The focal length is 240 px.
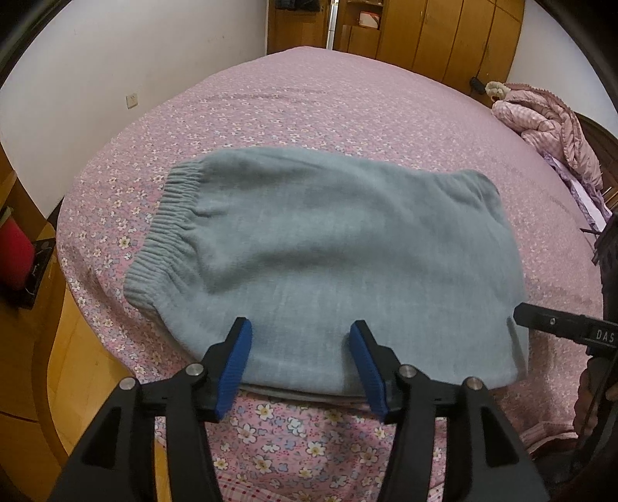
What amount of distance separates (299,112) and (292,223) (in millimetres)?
207

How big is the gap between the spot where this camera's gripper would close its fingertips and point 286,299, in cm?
2.0

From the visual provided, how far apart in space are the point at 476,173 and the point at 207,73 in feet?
6.471

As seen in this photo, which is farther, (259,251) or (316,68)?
(316,68)

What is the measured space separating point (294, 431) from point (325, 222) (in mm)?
117

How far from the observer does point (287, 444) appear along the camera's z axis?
89 mm

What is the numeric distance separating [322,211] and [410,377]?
0.354 ft

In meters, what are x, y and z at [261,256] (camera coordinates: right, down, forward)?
(-0.021, -0.005, 0.128)

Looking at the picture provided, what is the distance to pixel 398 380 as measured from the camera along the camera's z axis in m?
0.070

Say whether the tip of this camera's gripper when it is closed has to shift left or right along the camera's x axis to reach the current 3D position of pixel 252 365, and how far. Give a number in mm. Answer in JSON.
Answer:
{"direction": "left", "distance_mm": 23}

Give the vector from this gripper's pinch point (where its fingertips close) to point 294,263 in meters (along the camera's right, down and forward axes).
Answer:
(-0.003, -0.036, 0.001)

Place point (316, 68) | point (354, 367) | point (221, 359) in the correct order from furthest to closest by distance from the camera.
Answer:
point (316, 68)
point (354, 367)
point (221, 359)

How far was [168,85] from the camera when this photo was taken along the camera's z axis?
994 millimetres

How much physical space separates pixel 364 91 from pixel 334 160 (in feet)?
1.203

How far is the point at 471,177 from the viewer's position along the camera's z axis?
181 millimetres

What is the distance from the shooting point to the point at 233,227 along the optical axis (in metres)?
0.135

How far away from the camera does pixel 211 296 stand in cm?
11.9

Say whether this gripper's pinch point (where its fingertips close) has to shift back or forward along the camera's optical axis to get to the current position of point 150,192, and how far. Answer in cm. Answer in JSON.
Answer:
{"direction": "forward", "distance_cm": 3.3}

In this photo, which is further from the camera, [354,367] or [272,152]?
[272,152]

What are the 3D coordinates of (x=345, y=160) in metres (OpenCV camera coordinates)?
(0.033, -0.077, 0.159)

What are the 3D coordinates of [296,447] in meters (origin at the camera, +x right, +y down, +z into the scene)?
(-0.002, 0.087, 0.089)

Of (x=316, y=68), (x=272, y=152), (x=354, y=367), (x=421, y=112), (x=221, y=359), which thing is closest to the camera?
(x=221, y=359)

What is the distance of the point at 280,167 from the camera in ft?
0.478

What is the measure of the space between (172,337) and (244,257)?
0.190ft

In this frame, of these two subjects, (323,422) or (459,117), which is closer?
(323,422)

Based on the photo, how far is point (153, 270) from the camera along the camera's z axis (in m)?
0.109

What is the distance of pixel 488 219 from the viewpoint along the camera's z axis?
171mm
